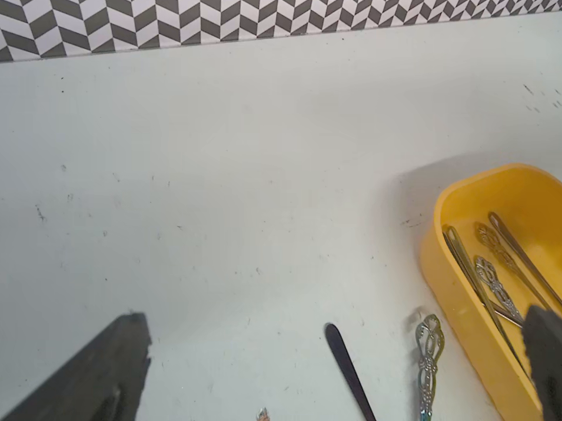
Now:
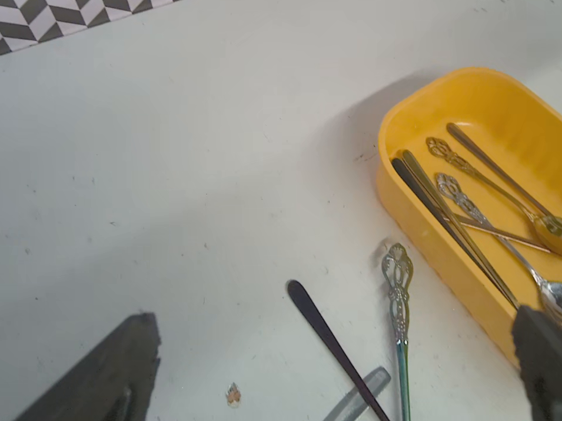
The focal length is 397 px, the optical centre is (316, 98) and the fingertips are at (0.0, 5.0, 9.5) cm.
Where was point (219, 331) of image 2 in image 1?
[258, 354]
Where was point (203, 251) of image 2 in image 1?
[251, 274]
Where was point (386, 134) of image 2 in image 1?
[442, 207]
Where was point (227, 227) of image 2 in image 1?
[275, 257]
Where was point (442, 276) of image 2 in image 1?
[471, 358]
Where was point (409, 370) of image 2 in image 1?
out of view
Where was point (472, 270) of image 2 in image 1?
[507, 356]
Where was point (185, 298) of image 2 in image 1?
[232, 314]
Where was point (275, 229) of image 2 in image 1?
[318, 270]
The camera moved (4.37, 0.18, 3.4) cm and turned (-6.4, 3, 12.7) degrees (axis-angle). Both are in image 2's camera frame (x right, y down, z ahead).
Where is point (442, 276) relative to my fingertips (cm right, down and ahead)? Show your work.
In image 1: (471, 358)
Lens distortion: small, but non-square pixels can throw off triangulation
Depth ~ 30.5 cm
Right of the camera ~ 9.6 cm
Down from the camera ~ 12.7 cm
Offset = (right, down, depth) - fingertips = (9.6, 12.7, 30.5) - (0.0, 5.0, 9.5) = (9.6, 7.7, 21.0) cm
Between the fingers? no
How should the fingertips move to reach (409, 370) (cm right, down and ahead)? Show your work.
In image 1: out of view, so can't triangulate
Depth ~ 27.4 cm
Right of the camera ~ 6.3 cm
Down from the camera ~ 17.6 cm
Offset = (right, down, depth) - fingertips = (6.3, 17.6, 27.4) - (0.0, 5.0, 9.5) = (6.3, 12.6, 17.9) cm
Between the fingers? no
